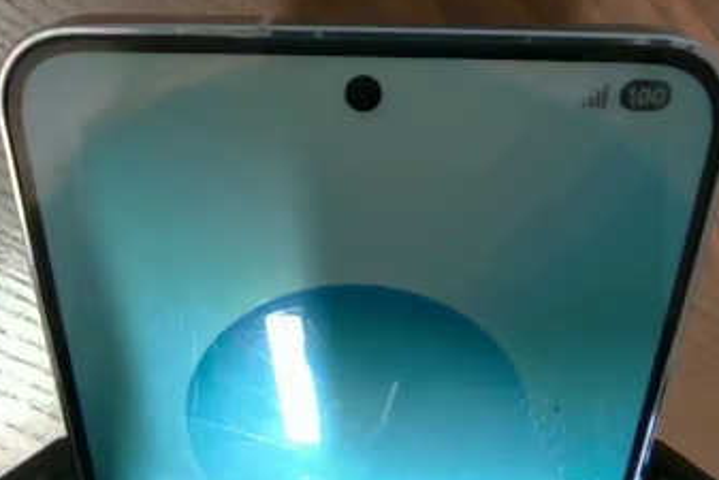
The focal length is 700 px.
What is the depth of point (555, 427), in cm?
8.1
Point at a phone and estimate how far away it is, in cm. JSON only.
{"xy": [365, 222], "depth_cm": 7.1}
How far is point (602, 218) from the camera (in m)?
0.07
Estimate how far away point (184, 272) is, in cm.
7.5
